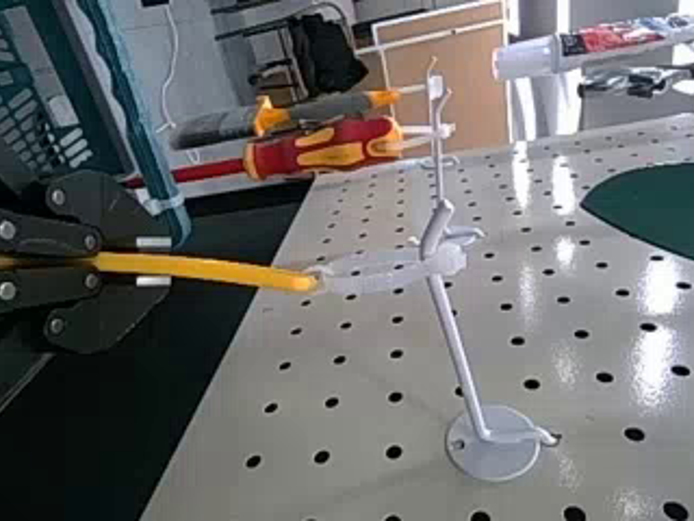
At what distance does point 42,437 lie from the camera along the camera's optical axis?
10.64 inches

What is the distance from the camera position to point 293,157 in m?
0.296

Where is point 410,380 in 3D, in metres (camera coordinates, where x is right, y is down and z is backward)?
(0.030, 0.056, -0.220)

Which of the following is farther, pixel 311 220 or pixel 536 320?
pixel 311 220

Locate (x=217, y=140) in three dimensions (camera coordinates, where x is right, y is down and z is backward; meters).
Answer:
(-0.131, -0.122, -0.481)

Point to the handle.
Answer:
(228,270)

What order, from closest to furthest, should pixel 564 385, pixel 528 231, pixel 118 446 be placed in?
1. pixel 564 385
2. pixel 118 446
3. pixel 528 231

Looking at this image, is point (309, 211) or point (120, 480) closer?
point (120, 480)

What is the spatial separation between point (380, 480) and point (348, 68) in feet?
11.775

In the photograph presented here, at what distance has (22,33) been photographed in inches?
14.84

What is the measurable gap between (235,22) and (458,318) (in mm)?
3758

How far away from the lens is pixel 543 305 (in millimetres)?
248

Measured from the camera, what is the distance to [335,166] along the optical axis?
294 mm

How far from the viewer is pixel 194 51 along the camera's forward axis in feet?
9.491

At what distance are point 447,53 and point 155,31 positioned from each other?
8.308ft

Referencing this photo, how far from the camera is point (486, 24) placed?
3987 millimetres

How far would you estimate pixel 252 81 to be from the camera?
3.797 meters

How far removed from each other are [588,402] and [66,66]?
1.355 ft
